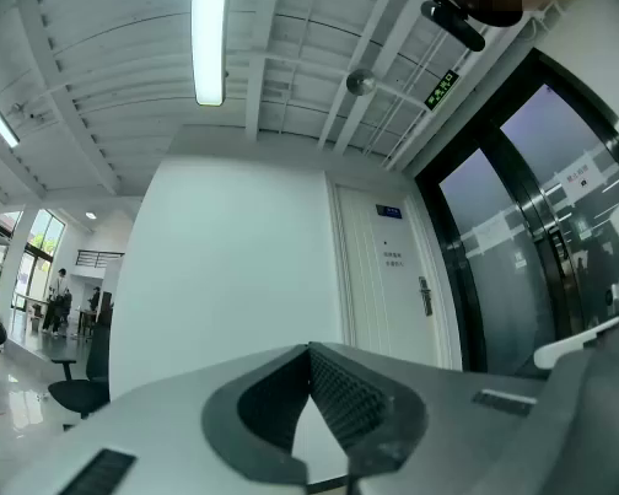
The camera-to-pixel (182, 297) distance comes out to 1.01 metres.
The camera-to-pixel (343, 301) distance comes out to 1.29 metres.
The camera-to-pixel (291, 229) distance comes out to 1.39 metres.
